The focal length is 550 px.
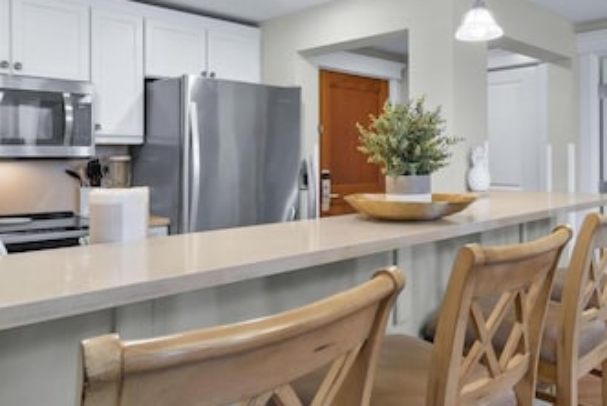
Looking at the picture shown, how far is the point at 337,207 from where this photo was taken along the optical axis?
4.61 meters

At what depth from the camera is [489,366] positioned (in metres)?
1.03

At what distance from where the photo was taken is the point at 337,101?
4.68m

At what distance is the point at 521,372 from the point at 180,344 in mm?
842

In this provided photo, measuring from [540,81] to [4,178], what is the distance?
13.5 ft

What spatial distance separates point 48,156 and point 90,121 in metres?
0.28

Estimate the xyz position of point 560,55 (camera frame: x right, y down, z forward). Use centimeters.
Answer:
(184, -106, 362)

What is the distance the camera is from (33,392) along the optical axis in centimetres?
100

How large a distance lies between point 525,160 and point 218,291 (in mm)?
4250

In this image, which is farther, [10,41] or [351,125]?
[351,125]

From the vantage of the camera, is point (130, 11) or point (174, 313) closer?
point (174, 313)

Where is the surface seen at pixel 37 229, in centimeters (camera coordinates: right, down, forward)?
(-135, 12, 319)

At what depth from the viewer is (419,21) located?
2896 millimetres

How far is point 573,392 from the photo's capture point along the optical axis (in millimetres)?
1317

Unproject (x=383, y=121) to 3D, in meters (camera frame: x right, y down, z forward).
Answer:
(0.24, -0.24, 1.58)

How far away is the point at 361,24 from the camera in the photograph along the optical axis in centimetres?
325

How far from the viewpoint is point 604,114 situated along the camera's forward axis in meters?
3.71

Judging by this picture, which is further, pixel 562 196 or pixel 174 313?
pixel 562 196

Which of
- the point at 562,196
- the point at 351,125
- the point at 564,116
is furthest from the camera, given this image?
the point at 351,125

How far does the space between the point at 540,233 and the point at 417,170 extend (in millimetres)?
999

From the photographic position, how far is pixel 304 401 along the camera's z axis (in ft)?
3.83

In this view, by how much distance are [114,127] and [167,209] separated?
0.60 meters

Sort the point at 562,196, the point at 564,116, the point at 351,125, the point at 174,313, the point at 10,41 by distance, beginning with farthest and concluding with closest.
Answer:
the point at 351,125 → the point at 564,116 → the point at 10,41 → the point at 562,196 → the point at 174,313
